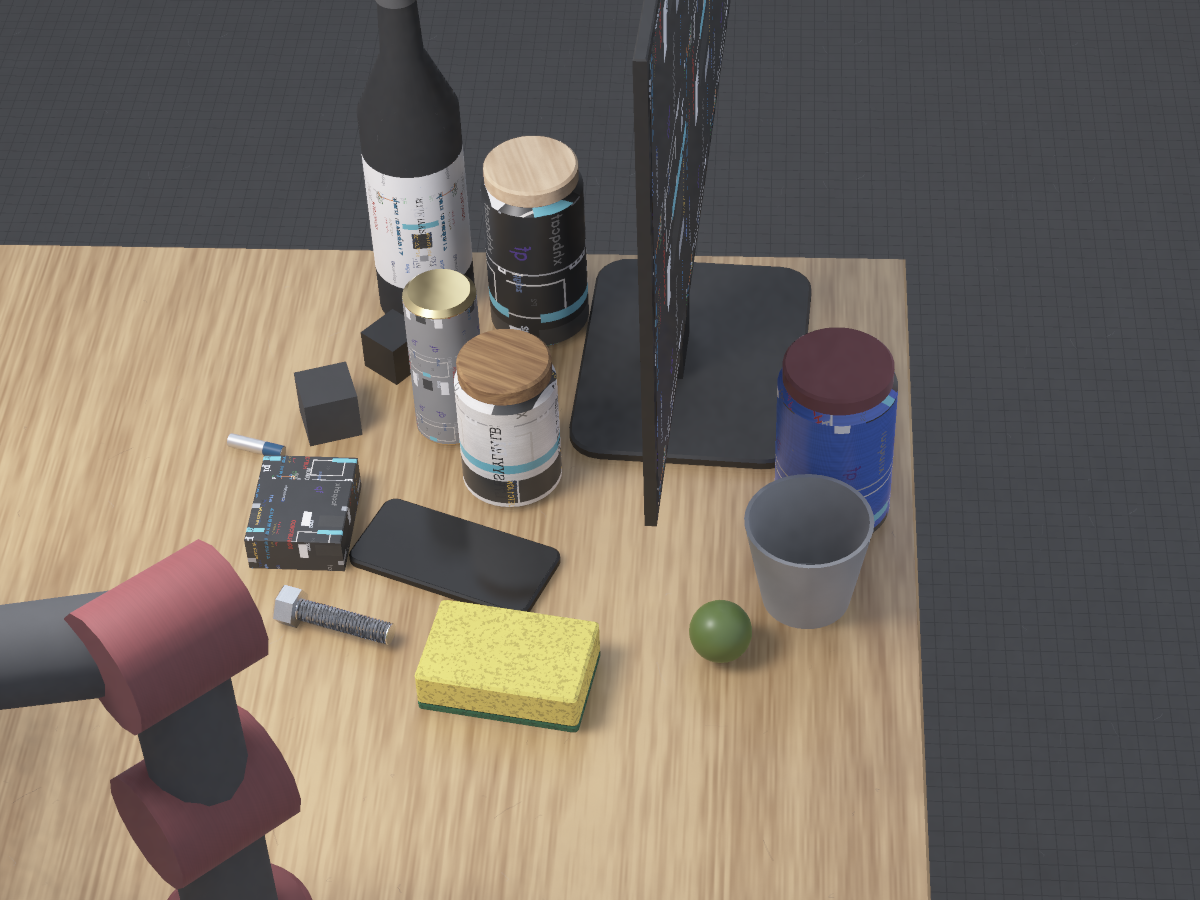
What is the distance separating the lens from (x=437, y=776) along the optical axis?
5.381 ft

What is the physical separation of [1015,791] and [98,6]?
177.4 centimetres

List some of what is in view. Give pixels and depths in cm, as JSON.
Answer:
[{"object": "block", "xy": [387, 347], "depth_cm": 188.6}, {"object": "cup", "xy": [808, 536], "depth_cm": 174.6}]

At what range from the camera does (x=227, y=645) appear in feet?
4.328

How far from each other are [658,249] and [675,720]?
0.349 metres

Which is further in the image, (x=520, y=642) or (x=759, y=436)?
(x=759, y=436)

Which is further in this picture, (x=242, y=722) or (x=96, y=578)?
(x=96, y=578)

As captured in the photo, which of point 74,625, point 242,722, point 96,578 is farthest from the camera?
point 96,578

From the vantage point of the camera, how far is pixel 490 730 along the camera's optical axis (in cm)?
166.6

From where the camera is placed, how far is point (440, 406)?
5.991ft

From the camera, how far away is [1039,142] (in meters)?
3.195

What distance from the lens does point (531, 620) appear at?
1.689m

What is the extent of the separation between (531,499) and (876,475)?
252 millimetres

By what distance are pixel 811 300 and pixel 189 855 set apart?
0.772m

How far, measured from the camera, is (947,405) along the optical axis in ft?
9.377

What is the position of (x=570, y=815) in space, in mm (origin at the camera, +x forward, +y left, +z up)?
(1614, 19, -236)

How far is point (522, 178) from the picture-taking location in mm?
1836

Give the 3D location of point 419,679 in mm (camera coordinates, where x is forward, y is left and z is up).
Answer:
(1658, 120, -152)
